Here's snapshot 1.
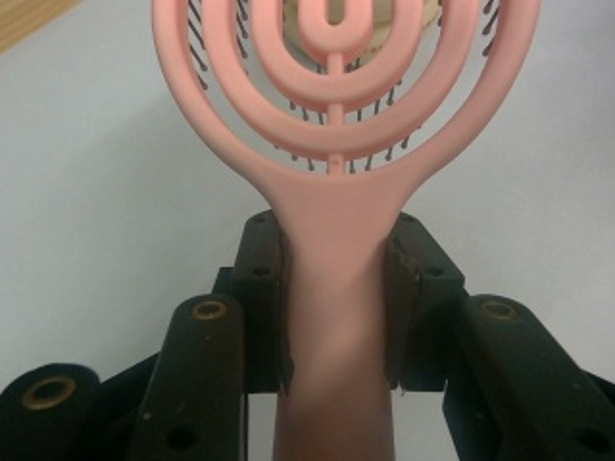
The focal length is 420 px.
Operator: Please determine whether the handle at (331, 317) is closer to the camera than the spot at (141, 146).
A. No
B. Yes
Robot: B
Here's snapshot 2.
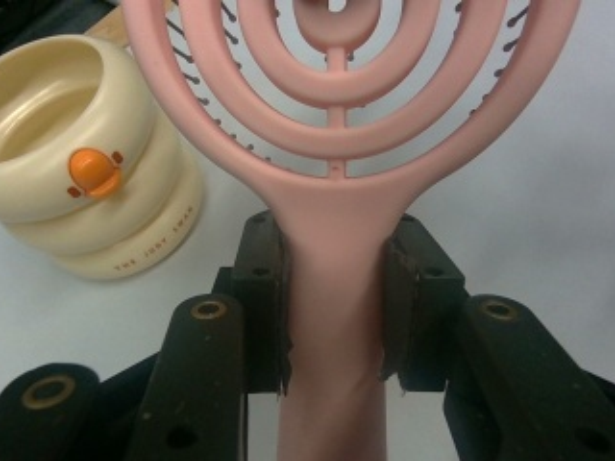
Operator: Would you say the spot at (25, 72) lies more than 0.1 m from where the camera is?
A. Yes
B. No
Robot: A
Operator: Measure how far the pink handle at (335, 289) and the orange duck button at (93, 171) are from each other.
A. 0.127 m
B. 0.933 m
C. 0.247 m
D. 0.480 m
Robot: A
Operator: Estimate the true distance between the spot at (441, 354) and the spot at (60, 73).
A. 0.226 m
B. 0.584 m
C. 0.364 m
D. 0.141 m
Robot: A
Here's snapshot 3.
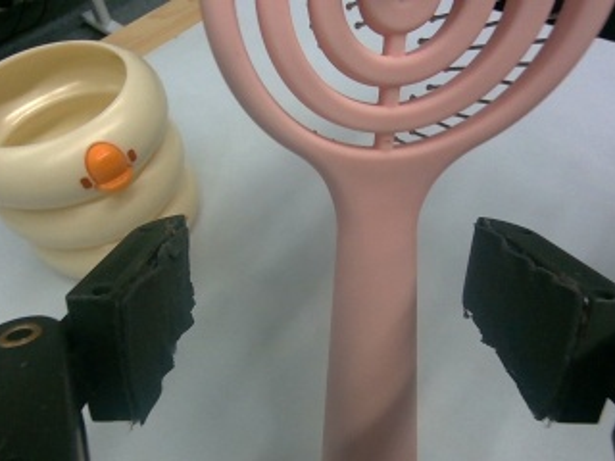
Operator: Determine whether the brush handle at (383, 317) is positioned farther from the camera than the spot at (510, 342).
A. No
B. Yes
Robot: B
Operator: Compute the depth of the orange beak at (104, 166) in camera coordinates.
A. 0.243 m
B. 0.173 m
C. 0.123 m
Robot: B
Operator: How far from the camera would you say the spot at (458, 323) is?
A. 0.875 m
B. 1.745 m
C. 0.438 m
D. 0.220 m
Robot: D
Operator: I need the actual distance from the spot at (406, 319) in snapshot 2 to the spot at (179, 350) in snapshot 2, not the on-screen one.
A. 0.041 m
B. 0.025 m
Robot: A
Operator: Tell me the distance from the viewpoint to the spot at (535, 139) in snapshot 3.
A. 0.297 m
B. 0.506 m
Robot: A
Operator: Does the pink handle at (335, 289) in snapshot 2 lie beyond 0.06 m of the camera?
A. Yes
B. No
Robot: A
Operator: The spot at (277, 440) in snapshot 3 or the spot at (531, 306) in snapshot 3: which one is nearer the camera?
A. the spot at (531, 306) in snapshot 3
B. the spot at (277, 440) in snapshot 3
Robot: A
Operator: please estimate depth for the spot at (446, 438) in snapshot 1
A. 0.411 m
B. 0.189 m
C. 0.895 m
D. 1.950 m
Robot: B
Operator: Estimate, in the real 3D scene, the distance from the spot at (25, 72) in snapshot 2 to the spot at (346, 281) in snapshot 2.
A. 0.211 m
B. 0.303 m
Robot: A
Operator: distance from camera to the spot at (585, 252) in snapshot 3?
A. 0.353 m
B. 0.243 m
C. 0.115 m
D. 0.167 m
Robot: B
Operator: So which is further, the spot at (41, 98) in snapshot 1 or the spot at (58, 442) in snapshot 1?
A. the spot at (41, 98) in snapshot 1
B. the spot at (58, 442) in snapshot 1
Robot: A
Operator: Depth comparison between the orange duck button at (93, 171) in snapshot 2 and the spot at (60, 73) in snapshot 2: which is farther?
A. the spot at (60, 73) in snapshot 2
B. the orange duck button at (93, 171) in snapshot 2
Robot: A
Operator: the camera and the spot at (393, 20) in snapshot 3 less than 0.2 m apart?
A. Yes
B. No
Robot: A
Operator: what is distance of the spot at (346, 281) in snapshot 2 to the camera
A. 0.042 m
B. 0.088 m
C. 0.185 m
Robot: B
